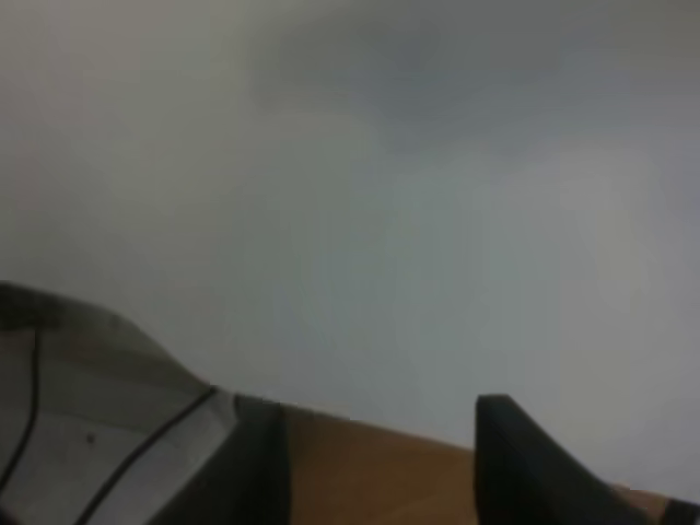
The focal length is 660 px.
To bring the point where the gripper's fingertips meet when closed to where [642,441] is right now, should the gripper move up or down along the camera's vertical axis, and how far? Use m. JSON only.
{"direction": "down", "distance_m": 0.054}

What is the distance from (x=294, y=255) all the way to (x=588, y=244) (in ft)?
0.399

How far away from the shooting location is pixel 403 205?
264 mm

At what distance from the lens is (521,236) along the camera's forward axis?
10.77 inches

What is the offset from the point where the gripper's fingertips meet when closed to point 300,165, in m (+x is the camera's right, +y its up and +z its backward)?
(-0.022, 0.067, -0.134)

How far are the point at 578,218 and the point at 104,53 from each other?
0.190 meters

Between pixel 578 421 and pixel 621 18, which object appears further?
pixel 578 421

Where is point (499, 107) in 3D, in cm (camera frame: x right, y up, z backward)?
(5.6, 5.9, -25.5)

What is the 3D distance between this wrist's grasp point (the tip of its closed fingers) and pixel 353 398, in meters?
0.175

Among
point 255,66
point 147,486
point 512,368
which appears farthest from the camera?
point 147,486

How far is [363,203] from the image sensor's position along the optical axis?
0.860 ft

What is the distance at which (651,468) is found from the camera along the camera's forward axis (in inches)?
12.74

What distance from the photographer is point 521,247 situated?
0.275 m

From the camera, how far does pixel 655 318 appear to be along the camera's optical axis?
0.293m

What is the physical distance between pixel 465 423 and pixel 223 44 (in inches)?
7.51

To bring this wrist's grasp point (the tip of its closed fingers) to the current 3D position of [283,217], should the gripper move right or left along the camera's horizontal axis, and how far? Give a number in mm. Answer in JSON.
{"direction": "left", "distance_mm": 29}

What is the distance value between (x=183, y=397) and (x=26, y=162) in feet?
1.001

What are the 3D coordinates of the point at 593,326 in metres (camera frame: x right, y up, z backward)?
(0.105, -0.027, -0.292)

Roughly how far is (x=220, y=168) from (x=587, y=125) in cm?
14.2

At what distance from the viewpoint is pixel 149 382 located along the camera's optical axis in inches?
20.00

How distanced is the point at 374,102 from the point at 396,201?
1.55 inches

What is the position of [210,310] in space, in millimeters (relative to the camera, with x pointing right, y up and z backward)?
(-58, -19, -272)

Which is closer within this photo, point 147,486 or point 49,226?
point 49,226

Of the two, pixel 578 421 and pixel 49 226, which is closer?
pixel 49 226

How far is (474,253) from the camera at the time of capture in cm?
27.4

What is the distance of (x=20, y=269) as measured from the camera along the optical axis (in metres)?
0.258

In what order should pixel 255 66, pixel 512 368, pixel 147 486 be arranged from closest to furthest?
1. pixel 255 66
2. pixel 512 368
3. pixel 147 486
